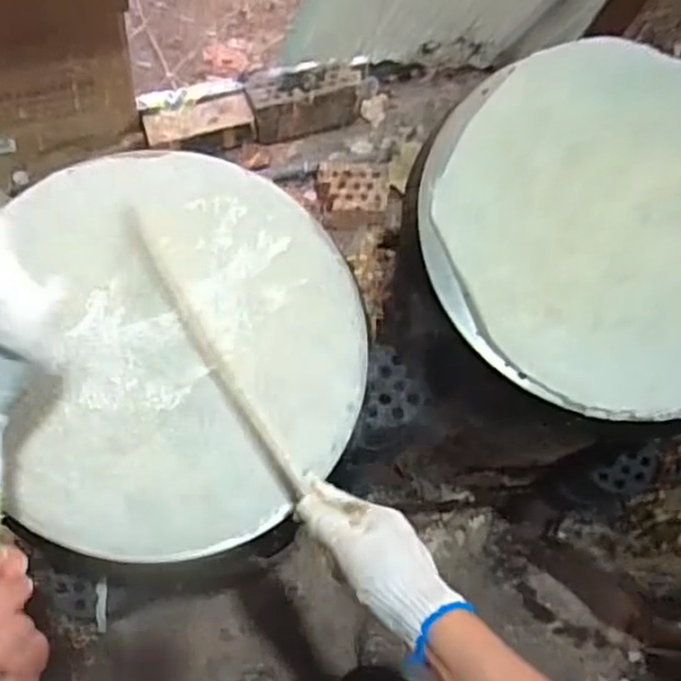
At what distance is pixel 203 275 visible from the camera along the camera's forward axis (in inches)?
26.66

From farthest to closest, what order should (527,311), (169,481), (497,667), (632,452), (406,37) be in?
(406,37) → (632,452) → (527,311) → (169,481) → (497,667)

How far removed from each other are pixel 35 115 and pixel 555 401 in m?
1.317

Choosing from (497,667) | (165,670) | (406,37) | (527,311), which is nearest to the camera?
(497,667)

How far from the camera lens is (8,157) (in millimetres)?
1587

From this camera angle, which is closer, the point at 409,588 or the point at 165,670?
the point at 409,588

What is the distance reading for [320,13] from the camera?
1471mm

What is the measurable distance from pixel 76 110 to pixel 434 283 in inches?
45.73

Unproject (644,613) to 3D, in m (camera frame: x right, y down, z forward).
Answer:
(0.596, 0.545, 1.409)

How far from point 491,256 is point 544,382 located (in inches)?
5.29

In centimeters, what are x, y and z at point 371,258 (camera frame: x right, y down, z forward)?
(3.1, -8.4, 83.7)

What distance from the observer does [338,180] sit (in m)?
1.604

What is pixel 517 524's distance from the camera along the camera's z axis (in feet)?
4.819

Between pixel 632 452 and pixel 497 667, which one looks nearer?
pixel 497 667

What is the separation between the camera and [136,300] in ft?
2.166

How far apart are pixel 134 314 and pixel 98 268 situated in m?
0.056

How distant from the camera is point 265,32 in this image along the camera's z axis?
194.4 cm

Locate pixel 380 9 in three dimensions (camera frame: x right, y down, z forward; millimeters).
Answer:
(60, -570, 1424)

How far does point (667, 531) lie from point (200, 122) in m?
1.231

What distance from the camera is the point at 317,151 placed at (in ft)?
5.826

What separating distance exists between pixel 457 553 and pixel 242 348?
87.9 cm

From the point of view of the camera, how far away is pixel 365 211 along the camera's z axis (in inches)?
62.98

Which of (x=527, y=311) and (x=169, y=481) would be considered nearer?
(x=169, y=481)
